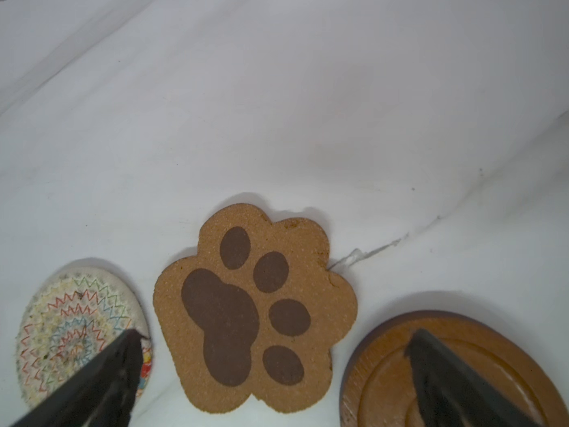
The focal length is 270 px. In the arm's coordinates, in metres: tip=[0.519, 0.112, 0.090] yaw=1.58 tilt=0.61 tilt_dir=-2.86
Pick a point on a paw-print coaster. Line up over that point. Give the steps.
Paw-print coaster: pixel (252, 309)
Spot straight below the gripper: (291, 294)
Offset right in the picture ≈ -0.024 m
Offset up in the picture ≈ -0.010 m
Picture right, in the arm's axes = (cos(yaw), sin(yaw)) = (cos(1.58), sin(1.58)) = (-0.009, 1.000)
Picture up, in the arm's axes = (-sin(yaw), cos(yaw)) = (-1.000, -0.009)
Move = offset right * picture right + offset up * picture up = -0.024 * (-0.009, 1.000) + (-0.010) * (-1.000, -0.009) = (0.010, -0.024) m
Goal = tip + move = (0.519, 0.112) + (0.010, -0.024) = (0.529, 0.088) m
Distance to move = sqrt(0.010^2 + (-0.024)^2) = 0.026 m
Lined up already (within 0.02 m)? 0.026 >= 0.02, so no
